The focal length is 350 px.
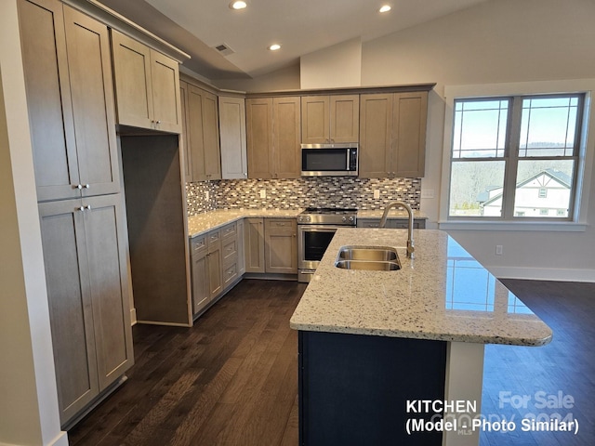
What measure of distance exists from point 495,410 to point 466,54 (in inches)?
160

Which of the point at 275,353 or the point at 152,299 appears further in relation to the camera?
the point at 152,299

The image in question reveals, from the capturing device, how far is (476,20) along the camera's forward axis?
4336mm

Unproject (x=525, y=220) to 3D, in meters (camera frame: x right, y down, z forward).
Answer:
(2.98, -0.03, 4.62)

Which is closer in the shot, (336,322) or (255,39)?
(336,322)

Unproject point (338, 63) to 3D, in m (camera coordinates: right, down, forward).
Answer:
(0.52, -2.01, 4.46)

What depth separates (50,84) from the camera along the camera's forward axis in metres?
1.75

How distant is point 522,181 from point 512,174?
16 centimetres

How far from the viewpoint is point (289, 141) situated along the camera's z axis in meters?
4.61

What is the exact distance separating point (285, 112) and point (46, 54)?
3094 millimetres

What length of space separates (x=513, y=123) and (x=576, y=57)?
3.13 ft

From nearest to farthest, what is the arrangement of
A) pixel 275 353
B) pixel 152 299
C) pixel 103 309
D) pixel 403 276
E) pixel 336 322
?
pixel 336 322
pixel 403 276
pixel 103 309
pixel 275 353
pixel 152 299

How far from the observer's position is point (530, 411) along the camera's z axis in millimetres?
2125

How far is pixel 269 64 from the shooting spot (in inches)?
178

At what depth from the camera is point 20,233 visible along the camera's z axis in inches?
62.4

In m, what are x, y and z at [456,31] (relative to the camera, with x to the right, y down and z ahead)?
(1.98, -2.39, 4.39)

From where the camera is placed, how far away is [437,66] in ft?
14.7

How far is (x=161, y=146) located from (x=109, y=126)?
906 millimetres

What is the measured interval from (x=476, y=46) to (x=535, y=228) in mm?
2415

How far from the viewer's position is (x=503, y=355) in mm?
2775

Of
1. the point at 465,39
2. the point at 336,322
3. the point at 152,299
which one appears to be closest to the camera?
the point at 336,322

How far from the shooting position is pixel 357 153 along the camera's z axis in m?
4.43

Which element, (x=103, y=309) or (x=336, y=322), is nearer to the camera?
(x=336, y=322)
